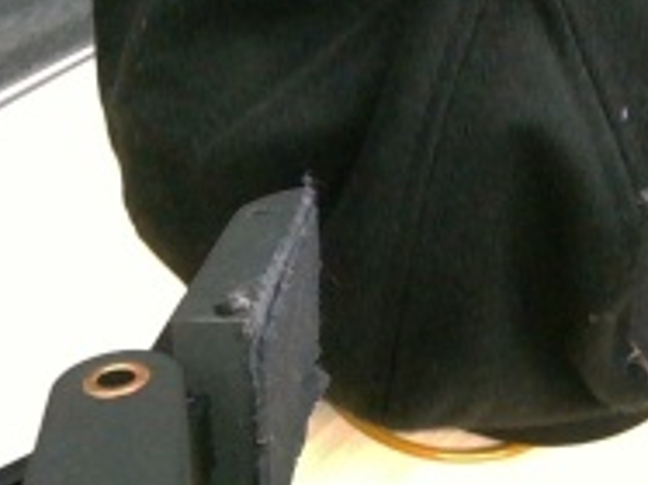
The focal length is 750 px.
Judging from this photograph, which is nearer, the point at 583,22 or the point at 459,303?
the point at 583,22

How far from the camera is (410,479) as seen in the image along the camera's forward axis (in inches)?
12.66

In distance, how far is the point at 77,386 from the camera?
6.9 cm

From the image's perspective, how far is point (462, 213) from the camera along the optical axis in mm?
156

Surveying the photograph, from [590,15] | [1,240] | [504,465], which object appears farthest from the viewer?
[1,240]

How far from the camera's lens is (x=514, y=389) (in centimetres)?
18.4

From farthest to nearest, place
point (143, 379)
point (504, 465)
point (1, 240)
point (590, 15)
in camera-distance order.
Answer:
point (1, 240) → point (504, 465) → point (590, 15) → point (143, 379)

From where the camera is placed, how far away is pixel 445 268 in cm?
16.2

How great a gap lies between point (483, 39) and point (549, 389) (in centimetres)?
9.1

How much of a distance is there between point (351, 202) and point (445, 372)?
4.7 centimetres

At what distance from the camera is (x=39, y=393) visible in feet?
1.121

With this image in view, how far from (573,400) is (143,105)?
0.130 metres

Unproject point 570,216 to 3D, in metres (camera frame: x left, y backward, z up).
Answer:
(-0.051, -0.152, 0.005)

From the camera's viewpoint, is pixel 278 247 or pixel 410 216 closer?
pixel 278 247

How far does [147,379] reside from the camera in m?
0.069

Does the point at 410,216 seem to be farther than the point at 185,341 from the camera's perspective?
Yes

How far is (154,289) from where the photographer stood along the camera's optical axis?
36.9 cm

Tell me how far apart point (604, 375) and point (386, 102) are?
8.7 centimetres

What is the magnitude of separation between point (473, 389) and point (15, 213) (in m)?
0.286

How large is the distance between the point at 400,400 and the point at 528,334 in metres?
0.036

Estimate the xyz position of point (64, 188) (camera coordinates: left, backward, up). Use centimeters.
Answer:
(13.0, -39.9, 2.8)

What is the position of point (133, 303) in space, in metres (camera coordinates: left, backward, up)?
(0.087, -0.365, -0.028)

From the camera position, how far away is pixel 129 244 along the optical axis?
0.382 meters
